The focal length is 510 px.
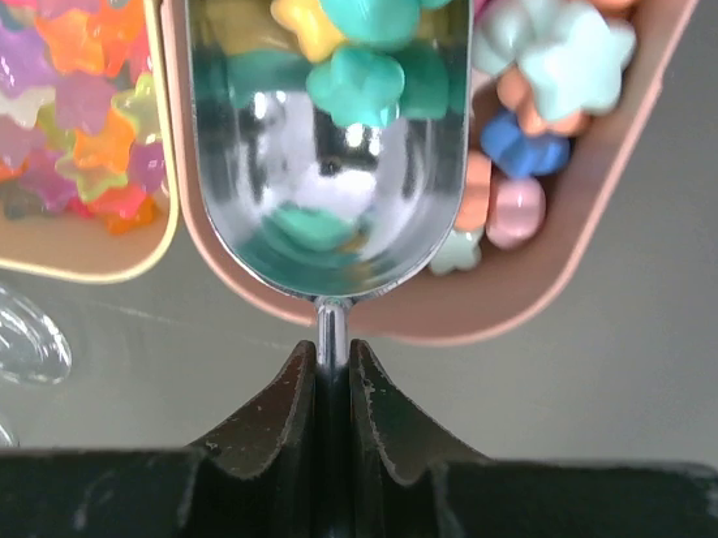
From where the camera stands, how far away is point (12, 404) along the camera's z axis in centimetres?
28.4

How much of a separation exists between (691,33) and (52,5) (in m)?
0.161

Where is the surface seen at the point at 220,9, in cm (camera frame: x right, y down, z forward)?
(-2.9, -5.5, 10.9)

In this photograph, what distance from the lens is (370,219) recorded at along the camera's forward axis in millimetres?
125

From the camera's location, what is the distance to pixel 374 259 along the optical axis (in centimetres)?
12.6

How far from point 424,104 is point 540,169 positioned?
0.141 feet

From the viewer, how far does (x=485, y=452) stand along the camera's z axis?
0.820ft

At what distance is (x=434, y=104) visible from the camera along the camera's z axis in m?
0.114

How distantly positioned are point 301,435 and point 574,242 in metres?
0.084

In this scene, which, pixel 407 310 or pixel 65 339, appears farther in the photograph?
pixel 65 339

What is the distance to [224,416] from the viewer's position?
0.262 meters

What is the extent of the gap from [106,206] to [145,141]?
0.030 m

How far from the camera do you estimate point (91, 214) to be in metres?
0.169

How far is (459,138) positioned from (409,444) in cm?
6.8

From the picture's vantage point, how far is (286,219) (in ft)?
0.403

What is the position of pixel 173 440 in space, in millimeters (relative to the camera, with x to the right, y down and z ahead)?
(-104, 97, 283)

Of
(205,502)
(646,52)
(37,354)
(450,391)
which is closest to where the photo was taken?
(205,502)

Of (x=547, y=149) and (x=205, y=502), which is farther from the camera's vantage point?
(x=547, y=149)

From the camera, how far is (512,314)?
14.3 cm

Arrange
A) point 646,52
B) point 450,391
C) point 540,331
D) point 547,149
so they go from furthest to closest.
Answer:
point 450,391, point 540,331, point 547,149, point 646,52

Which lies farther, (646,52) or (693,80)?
(693,80)

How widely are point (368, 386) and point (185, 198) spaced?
0.067 meters

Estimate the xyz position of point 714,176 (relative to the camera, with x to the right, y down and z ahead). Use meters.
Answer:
(0.106, -0.027, 0.153)
